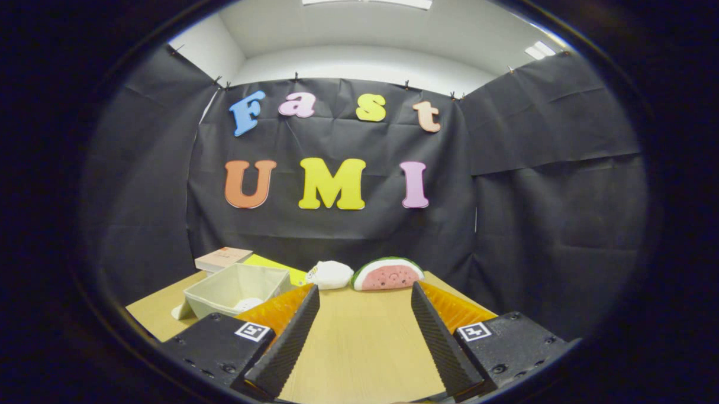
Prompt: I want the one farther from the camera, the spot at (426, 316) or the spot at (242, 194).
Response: The spot at (242, 194)

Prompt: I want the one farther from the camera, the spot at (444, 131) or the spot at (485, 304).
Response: The spot at (444, 131)

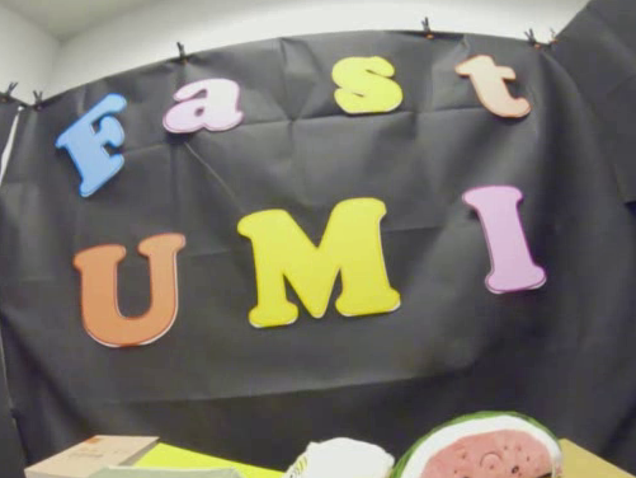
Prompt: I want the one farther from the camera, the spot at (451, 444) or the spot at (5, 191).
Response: The spot at (5, 191)

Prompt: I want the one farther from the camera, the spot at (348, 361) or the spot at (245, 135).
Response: The spot at (245, 135)

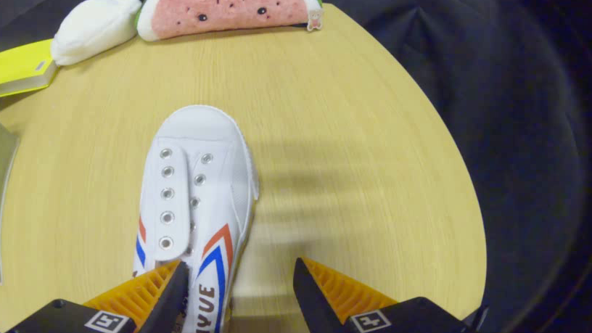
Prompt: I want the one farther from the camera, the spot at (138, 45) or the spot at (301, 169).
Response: The spot at (138, 45)

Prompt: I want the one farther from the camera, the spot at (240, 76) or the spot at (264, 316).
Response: The spot at (240, 76)

